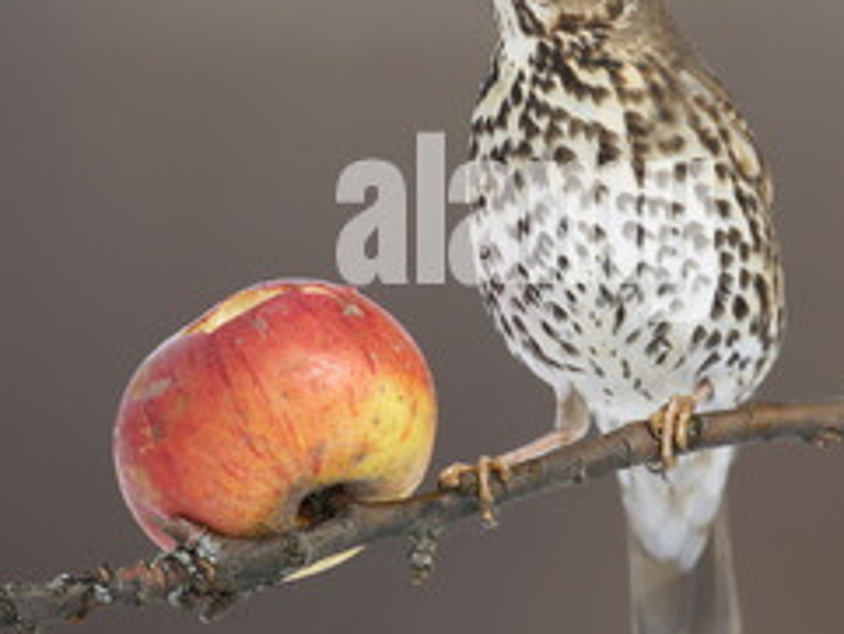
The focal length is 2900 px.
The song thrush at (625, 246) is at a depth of 75.7 cm.
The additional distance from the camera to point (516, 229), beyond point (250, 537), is 12.2 cm.
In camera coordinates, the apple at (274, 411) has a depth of 63.5 cm.
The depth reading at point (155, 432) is 63.4 cm.
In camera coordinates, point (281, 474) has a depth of 64.0 cm.
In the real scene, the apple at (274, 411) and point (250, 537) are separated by 3.0 cm, point to point.
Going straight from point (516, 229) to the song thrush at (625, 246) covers 3.0 cm.
